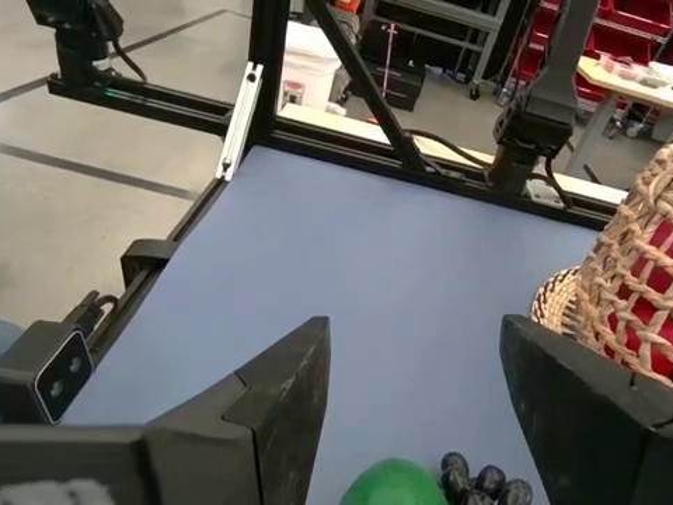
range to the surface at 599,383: 7 cm
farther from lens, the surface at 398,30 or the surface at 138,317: The surface at 398,30
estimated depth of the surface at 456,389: 36 cm
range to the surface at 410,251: 49 cm
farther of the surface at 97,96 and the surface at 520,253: The surface at 97,96
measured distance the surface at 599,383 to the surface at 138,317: 34 cm
